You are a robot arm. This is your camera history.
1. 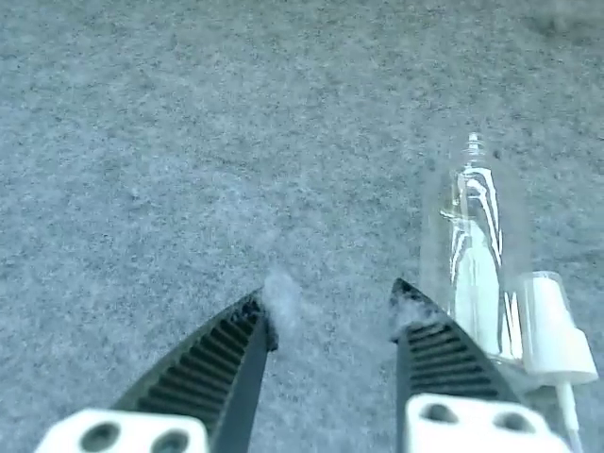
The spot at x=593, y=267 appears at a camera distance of 18.5 cm.
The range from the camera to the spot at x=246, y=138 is 23.3 cm.
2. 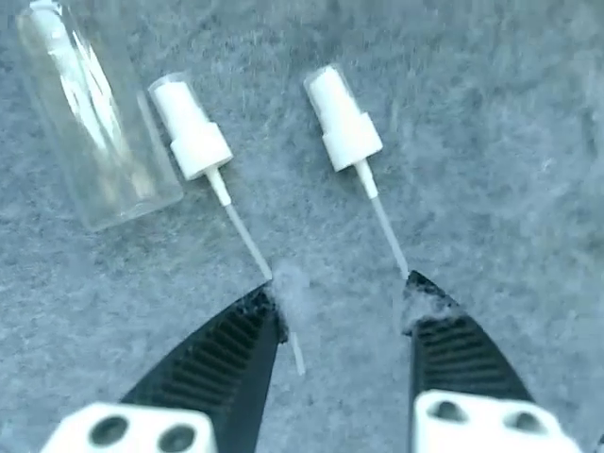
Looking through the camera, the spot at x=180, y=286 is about 20.7 cm away.
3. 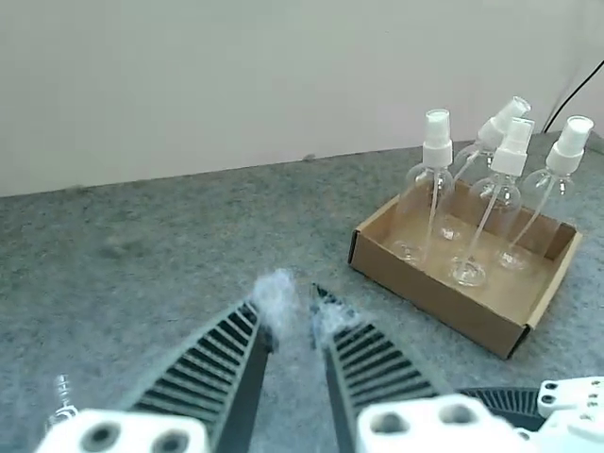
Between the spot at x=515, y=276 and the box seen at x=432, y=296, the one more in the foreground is the box seen at x=432, y=296.
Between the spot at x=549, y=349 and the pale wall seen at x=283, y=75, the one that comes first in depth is the spot at x=549, y=349.
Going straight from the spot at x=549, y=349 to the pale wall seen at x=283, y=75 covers 35.8 cm.
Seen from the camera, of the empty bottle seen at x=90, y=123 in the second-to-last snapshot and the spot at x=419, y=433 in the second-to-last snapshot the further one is the empty bottle seen at x=90, y=123 in the second-to-last snapshot.
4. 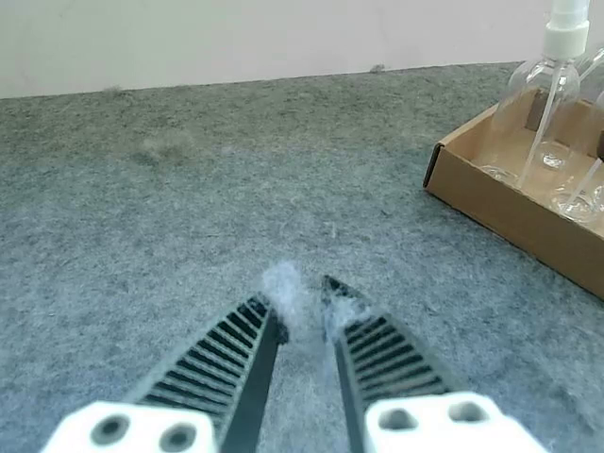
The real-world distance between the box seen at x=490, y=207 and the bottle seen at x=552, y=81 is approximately 8.4 cm.
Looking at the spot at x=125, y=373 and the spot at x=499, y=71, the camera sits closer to the spot at x=125, y=373.
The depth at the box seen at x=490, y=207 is 28.5 cm.
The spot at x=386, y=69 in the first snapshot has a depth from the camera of 25.3 cm.
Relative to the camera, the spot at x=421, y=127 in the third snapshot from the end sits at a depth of 19.9 cm.
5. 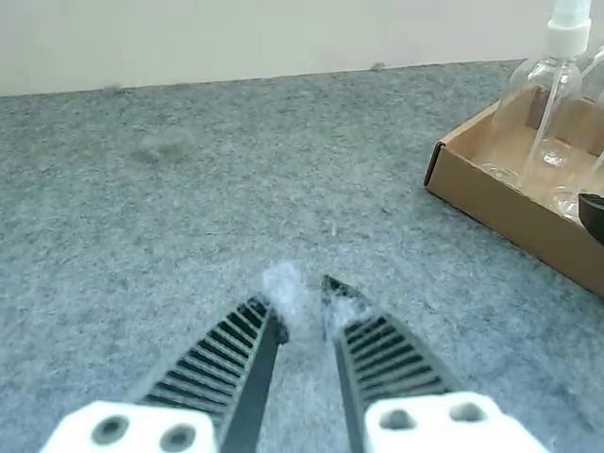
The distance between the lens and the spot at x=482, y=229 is 29.3 cm.
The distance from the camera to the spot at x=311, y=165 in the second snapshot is 20.0 cm.
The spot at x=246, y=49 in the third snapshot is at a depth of 43.3 cm.
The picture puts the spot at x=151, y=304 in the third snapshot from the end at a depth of 33.7 cm.
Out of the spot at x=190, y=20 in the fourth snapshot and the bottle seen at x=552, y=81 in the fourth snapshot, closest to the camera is the bottle seen at x=552, y=81 in the fourth snapshot.
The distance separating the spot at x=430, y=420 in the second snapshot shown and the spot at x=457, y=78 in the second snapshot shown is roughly 16.5 cm.
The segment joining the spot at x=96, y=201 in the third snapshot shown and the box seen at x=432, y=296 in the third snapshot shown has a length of 33.7 cm.
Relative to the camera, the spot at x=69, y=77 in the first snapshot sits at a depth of 26.7 cm.
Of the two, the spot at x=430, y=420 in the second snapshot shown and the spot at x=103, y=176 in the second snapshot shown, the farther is the spot at x=103, y=176 in the second snapshot shown.
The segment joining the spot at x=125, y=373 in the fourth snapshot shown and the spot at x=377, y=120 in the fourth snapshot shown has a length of 29.1 cm.
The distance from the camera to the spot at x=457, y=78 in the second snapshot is 19.6 cm.
